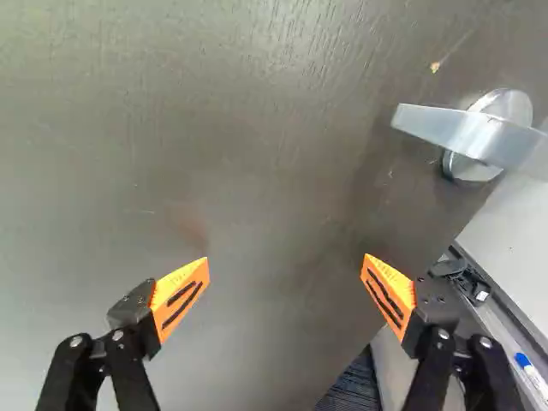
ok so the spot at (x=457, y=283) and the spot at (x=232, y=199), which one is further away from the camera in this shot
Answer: The spot at (x=457, y=283).
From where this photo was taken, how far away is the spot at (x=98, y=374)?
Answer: 4.0 inches.
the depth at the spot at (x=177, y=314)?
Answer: 5.5 inches.
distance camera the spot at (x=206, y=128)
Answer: 5.8 inches.
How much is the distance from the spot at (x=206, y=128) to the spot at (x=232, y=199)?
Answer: 2.2 inches.
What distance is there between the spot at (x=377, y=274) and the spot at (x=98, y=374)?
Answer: 7.1 inches.
